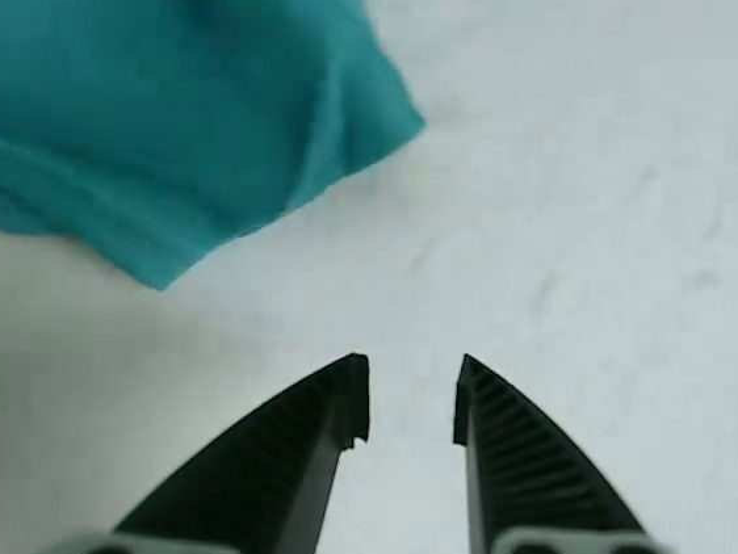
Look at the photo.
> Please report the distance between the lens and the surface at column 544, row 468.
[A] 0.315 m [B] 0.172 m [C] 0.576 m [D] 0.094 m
[D] 0.094 m
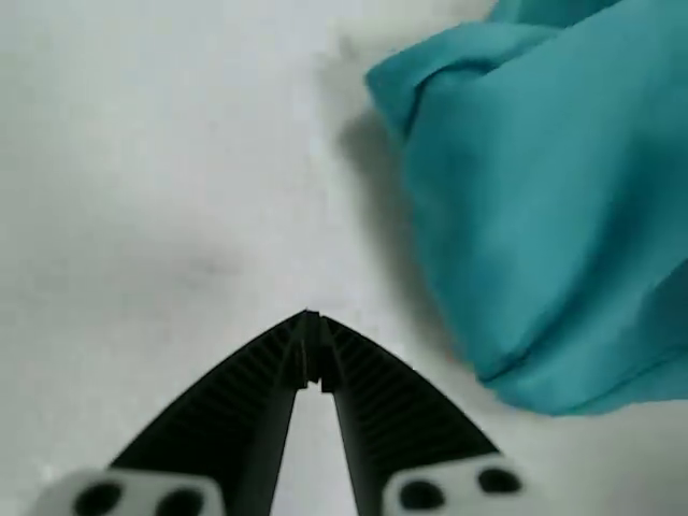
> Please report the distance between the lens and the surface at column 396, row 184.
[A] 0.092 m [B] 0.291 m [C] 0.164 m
[C] 0.164 m
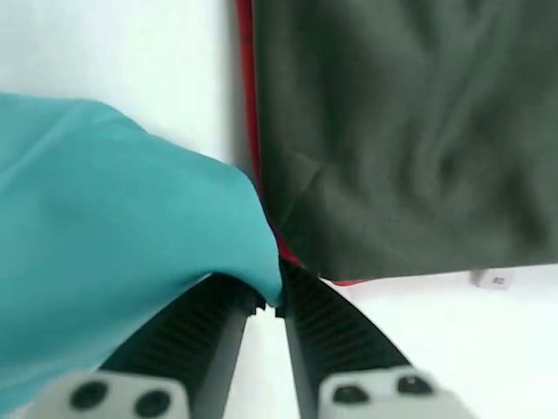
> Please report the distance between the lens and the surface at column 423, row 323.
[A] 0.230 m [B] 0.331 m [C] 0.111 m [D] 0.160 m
[D] 0.160 m
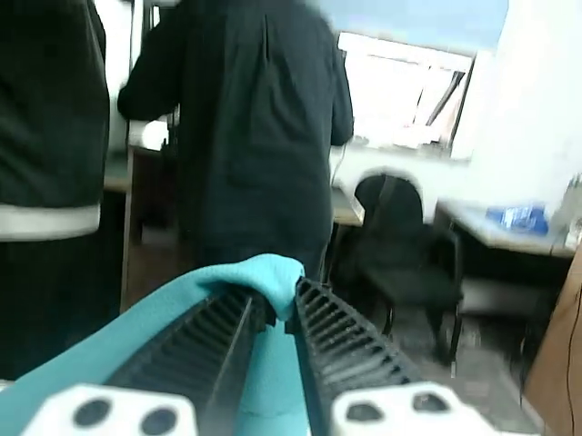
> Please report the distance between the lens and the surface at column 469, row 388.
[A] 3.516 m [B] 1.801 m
[B] 1.801 m
